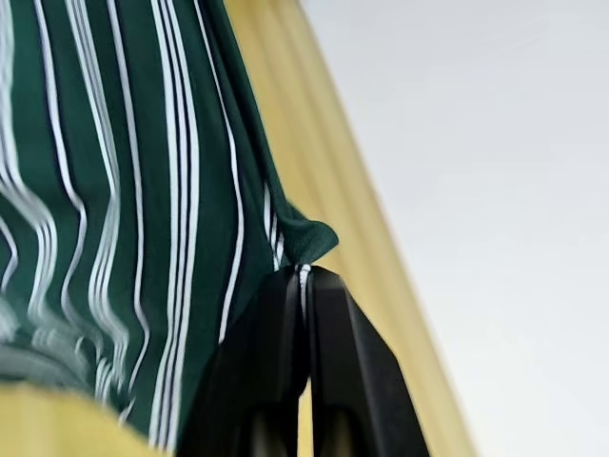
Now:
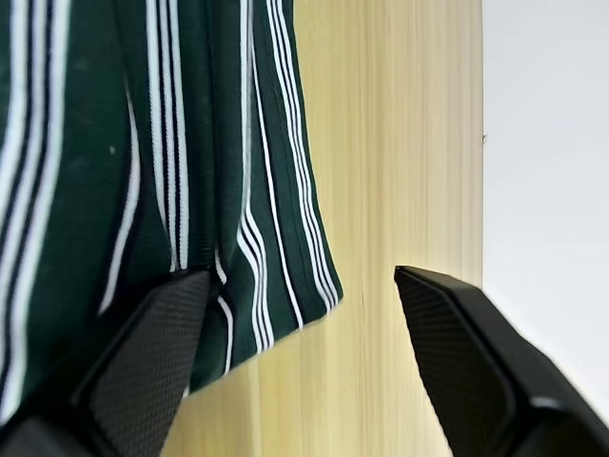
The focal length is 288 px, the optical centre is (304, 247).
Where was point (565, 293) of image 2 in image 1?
[431, 296]
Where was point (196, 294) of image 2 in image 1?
on the gripper
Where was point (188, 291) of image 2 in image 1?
on the gripper
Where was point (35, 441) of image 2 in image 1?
on the gripper
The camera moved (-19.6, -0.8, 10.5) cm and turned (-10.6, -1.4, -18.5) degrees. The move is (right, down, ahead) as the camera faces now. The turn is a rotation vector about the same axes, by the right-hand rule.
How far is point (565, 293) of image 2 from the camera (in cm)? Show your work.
Match in image 1: (431, 296)
Lens distortion: small
Without the rotation = (431, 296) rotated by (10.6, 1.4, 18.5) degrees = (422, 281)
Disparity in x = 422 - 565 = -143 px
Pixels from centre = 422 - 304 = 118 px
Depth = (focal length * move right - pixels from centre * move ahead) / disparity = (288 * (-19.6) - 118 * 10.5) / (-143) = (-5644.8 - 1239) / (-143) = -6883.8 / (-143) = 48.1 cm
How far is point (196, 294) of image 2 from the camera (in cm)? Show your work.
Match in image 1: it moves with the camera, so can't triangulate
Depth by eye: about 8.7 cm
